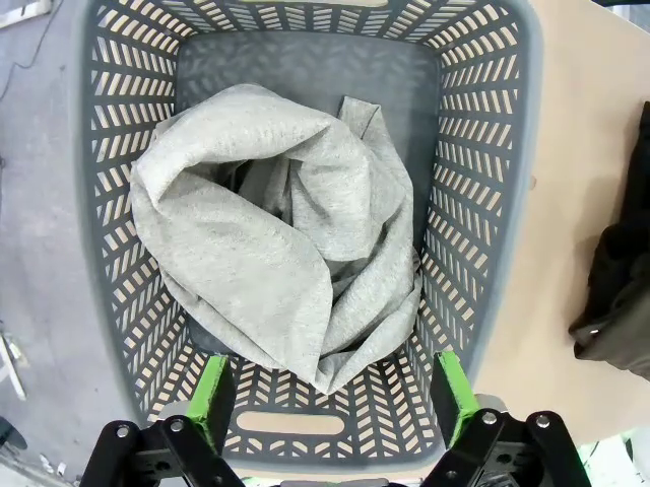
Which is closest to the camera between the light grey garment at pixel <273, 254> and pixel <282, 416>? The light grey garment at pixel <273, 254> sits closer.
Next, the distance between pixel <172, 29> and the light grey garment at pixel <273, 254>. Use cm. Somewhere around 16.8 cm.
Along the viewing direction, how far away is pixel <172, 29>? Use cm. Depth: 20.4 cm.
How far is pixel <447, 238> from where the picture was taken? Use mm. About 244 mm from the camera.
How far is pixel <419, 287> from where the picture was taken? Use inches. Depth: 11.0 in.
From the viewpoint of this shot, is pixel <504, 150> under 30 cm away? yes
